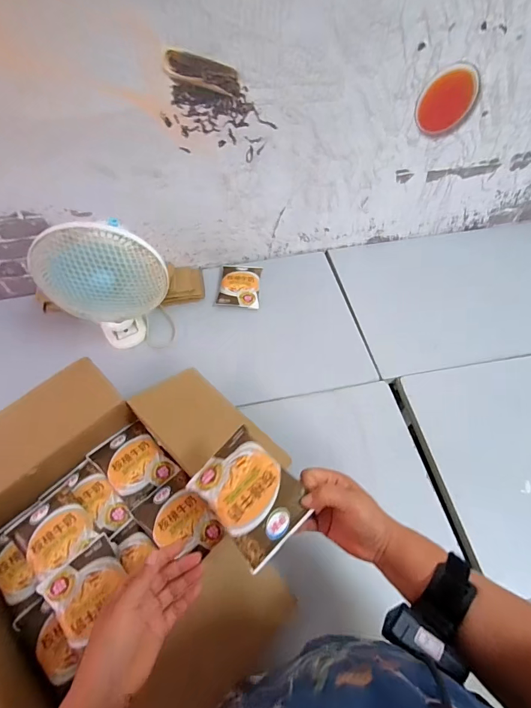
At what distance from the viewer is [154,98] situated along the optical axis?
2.042 ft

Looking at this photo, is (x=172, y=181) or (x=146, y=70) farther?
(x=172, y=181)

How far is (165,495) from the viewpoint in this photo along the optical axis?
592 mm

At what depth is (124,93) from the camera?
2.052ft

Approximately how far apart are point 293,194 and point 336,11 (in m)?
0.31

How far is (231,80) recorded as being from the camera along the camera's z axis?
61.9 cm

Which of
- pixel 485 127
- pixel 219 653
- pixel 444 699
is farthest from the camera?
pixel 485 127

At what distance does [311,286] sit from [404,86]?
0.42 meters

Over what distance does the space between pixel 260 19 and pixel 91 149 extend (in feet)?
1.18

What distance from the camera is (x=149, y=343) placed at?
2.706 ft

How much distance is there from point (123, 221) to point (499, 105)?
80.2 centimetres

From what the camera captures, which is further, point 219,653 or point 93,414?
point 93,414

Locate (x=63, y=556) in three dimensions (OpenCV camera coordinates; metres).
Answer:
(-0.289, 0.289, 0.533)

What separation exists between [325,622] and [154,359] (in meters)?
0.58

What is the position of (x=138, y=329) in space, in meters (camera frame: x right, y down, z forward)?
(-0.279, -0.053, 0.822)

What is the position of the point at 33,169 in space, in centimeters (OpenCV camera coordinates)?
(-42.4, -33.7, 68.2)

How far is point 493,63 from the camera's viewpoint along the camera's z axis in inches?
26.83

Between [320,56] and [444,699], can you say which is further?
[320,56]

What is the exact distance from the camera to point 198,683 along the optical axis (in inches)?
17.34

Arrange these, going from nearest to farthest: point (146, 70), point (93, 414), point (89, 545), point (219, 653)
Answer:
1. point (219, 653)
2. point (89, 545)
3. point (146, 70)
4. point (93, 414)

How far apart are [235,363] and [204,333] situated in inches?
3.97

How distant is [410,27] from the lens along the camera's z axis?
0.61 m

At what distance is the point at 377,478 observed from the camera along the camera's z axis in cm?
65.2
